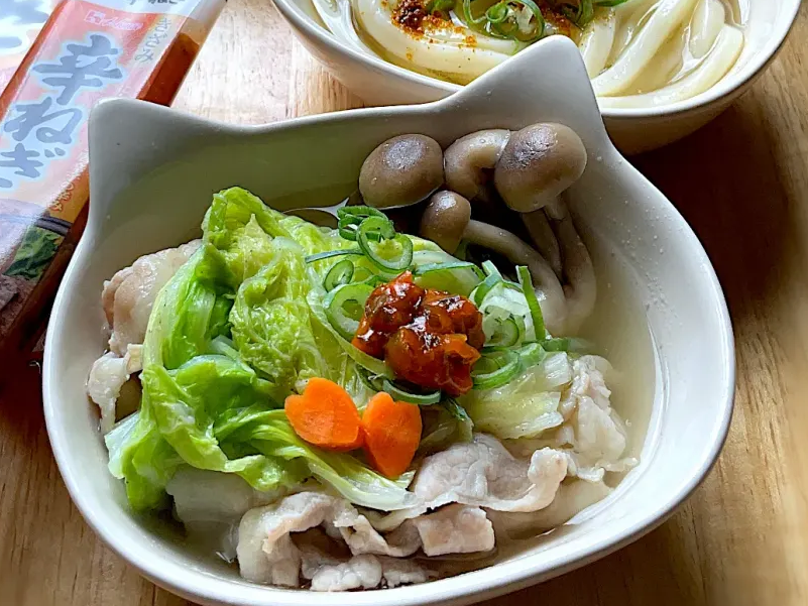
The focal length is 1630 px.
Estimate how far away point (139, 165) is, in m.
0.379
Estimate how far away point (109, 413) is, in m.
0.357
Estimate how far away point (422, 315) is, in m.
0.358
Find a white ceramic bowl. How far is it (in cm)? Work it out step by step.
Location: (324, 168)
Edge pixels: (60, 293), (727, 335)
Apparent size = sqrt((727 - 60)^2 + (335 - 293)^2) = 668 px
True size ≈ 15.3 cm
Distance from the camera = focal length * true size / apparent size = 1630 * 15.3 / 668 = 37.3 cm
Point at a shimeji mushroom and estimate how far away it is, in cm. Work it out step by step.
Location: (526, 194)
Edge pixels: (474, 134), (582, 318)
Apparent size = sqrt((582 - 474)^2 + (318 - 134)^2) = 213 px
True size ≈ 5.0 cm
Distance from the camera = focal length * true size / apparent size = 1630 * 5.0 / 213 = 38.3 cm
